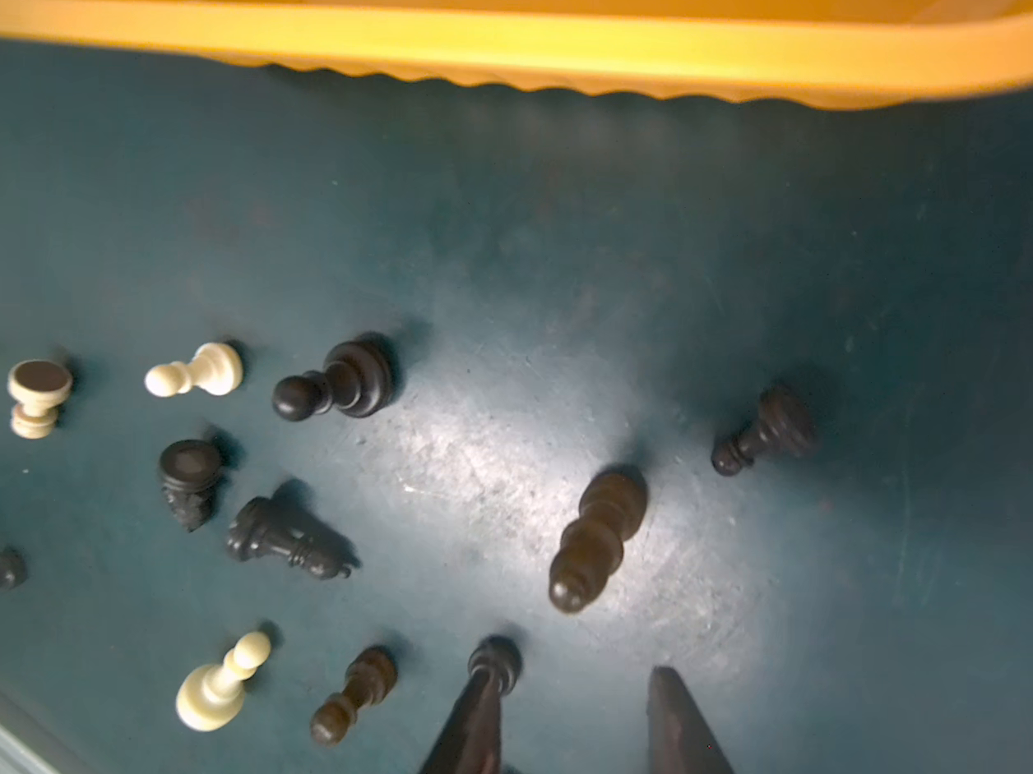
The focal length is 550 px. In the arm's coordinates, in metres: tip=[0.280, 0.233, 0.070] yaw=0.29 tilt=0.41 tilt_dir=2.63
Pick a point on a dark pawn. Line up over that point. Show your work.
Dark pawn: pixel (785, 427)
Going straight down, the gripper lands at: (626, 547)
Offset right in the picture ~ 0.037 m
Offset up in the picture ~ 0.038 m
Picture right, in the arm's axes = (cos(yaw), sin(yaw)) = (cos(0.29), sin(0.29)) = (0.958, 0.286)
Picture up, in the arm's axes = (-sin(yaw), cos(yaw)) = (-0.286, 0.958)
Move = offset right * picture right + offset up * picture up = 0.037 * (0.958, 0.286) + 0.038 * (-0.286, 0.958) = (0.025, 0.047) m
Target = tip + move = (0.280, 0.233) + (0.025, 0.047) = (0.305, 0.280) m
Distance to move = sqrt(0.025**2 + 0.047**2) = 0.053 m
Lined up already (within 0.02 m)? 0.053 >= 0.02, so no
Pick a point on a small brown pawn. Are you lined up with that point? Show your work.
Small brown pawn: pixel (609, 519)
Going straight down, the gripper lands at: (626, 547)
Offset right in the picture ~ -0.001 m
Offset up in the picture ~ 0.015 m
Picture right, in the arm's axes = (cos(yaw), sin(yaw)) = (cos(0.29), sin(0.29)) = (0.958, 0.286)
Picture up, in the arm's axes = (-sin(yaw), cos(yaw)) = (-0.286, 0.958)
Move = offset right * picture right + offset up * picture up = -0.001 * (0.958, 0.286) + 0.015 * (-0.286, 0.958) = (-0.005, 0.014) m
Target = tip + move = (0.280, 0.233) + (-0.005, 0.014) = (0.275, 0.247) m
Distance to move = sqrt((-0.005)**2 + 0.014**2) = 0.015 m
Lined up (within 0.02 m)? 0.015 < 0.02, so yes
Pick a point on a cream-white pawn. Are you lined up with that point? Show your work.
Cream-white pawn: pixel (209, 701)
Going straight down, the gripper lands at: (626, 547)
Offset right in the picture ~ -0.145 m
Offset up in the picture ~ -0.069 m
Picture right, in the arm's axes = (cos(yaw), sin(yaw)) = (cos(0.29), sin(0.29)) = (0.958, 0.286)
Picture up, in the arm's axes = (-sin(yaw), cos(yaw)) = (-0.286, 0.958)
Move = offset right * picture right + offset up * picture up = -0.145 * (0.958, 0.286) + (-0.069) * (-0.286, 0.958) = (-0.119, -0.108) m
Target = tip + move = (0.280, 0.233) + (-0.119, -0.108) = (0.161, 0.125) m
Distance to move = sqrt((-0.119)**2 + (-0.108)**2) = 0.161 m
Lined up (within 0.02 m)? 0.161 >= 0.02, so no
